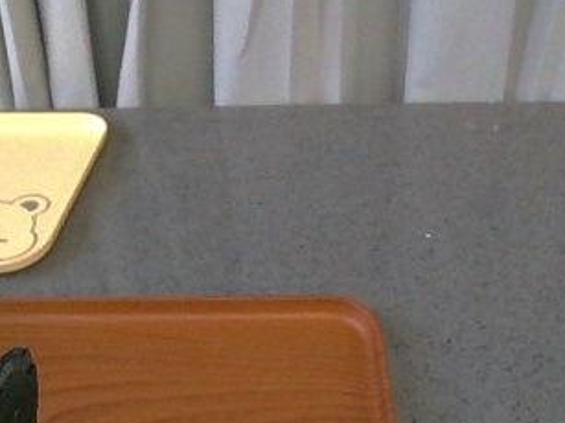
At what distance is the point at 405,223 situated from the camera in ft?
1.799

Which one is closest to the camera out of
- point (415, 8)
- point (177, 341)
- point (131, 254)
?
point (177, 341)

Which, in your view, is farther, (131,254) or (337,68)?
(337,68)

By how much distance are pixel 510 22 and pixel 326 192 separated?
0.227 metres

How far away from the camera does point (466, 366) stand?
0.427m

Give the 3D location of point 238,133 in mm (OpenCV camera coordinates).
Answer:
(-40, -72, 671)

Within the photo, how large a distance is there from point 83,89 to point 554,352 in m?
0.486

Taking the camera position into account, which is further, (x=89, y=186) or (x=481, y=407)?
(x=89, y=186)

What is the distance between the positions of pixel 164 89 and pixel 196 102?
3.4cm

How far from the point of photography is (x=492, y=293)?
48.1 centimetres

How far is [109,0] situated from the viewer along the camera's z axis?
0.666m

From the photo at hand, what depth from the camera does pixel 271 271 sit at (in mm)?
502

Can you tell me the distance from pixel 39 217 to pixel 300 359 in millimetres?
247

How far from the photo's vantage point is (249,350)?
438mm

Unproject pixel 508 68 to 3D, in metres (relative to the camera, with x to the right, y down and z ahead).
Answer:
(0.209, -0.132, 0.676)

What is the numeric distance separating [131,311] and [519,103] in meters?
0.440

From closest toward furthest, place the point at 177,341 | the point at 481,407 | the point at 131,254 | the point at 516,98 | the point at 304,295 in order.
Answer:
the point at 481,407 < the point at 177,341 < the point at 304,295 < the point at 131,254 < the point at 516,98

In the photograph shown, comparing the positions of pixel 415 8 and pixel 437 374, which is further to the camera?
pixel 415 8

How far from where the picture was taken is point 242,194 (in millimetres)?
586

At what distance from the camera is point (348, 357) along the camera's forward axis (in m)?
0.433

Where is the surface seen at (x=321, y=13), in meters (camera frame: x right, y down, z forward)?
(0.035, -0.178, 0.658)

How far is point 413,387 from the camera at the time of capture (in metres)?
0.415

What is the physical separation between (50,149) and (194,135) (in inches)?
5.03
